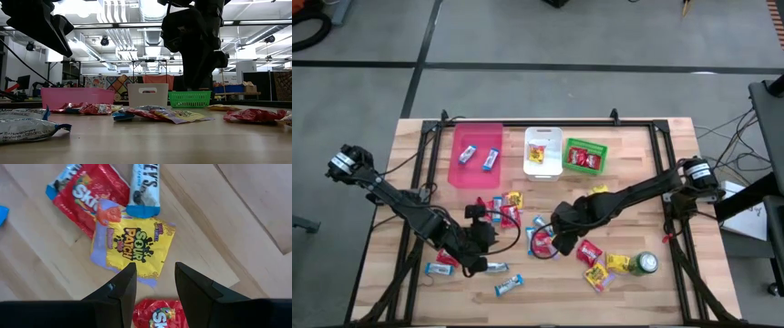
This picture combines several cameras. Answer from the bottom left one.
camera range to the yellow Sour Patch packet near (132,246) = 0.153 m
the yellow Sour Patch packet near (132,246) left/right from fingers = Left 0.024 m
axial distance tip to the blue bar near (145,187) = 0.047 m
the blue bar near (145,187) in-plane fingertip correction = Left 0.010 m / up 0.058 m
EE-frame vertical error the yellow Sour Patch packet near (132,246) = Up 0.001 m
